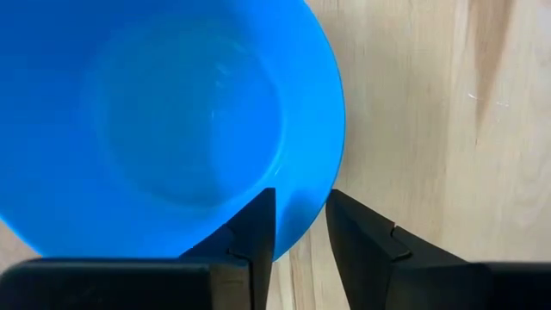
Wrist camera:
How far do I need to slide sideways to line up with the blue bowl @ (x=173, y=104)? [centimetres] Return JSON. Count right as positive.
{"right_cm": -6.0}

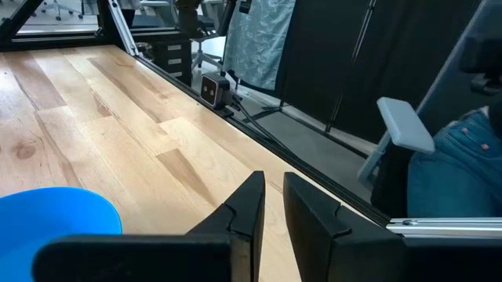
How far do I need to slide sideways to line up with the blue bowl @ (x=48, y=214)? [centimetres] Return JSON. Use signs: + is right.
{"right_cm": -17.6}

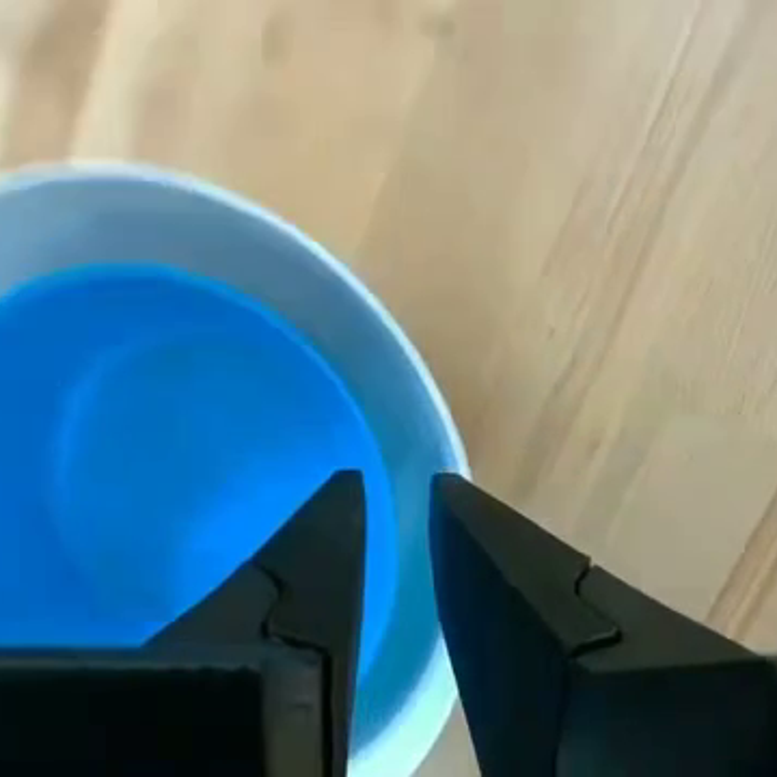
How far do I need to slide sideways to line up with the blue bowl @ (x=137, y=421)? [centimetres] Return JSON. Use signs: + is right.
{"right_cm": -6.7}

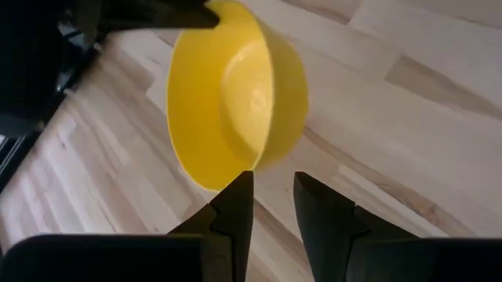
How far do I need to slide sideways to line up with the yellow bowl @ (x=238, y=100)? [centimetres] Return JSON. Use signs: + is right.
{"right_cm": -2.2}

